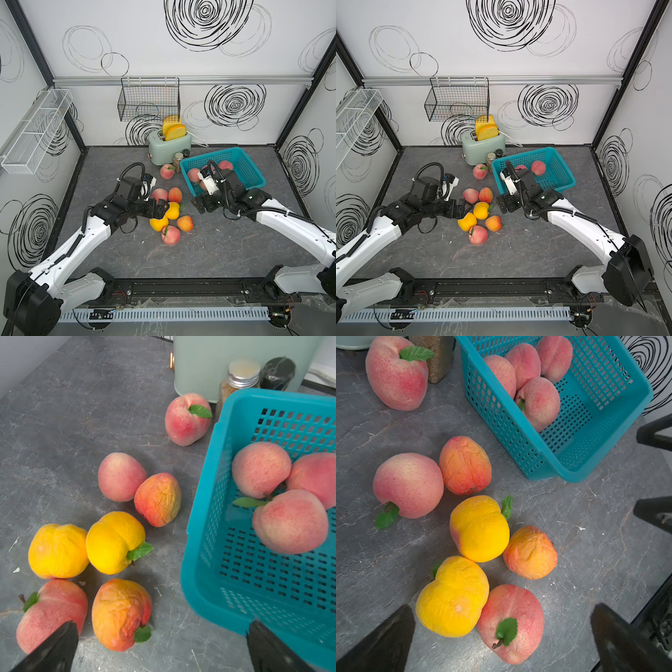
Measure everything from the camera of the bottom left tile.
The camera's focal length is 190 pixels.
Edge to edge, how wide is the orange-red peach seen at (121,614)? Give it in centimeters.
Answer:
6.7
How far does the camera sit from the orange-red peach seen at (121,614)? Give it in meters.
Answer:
0.204
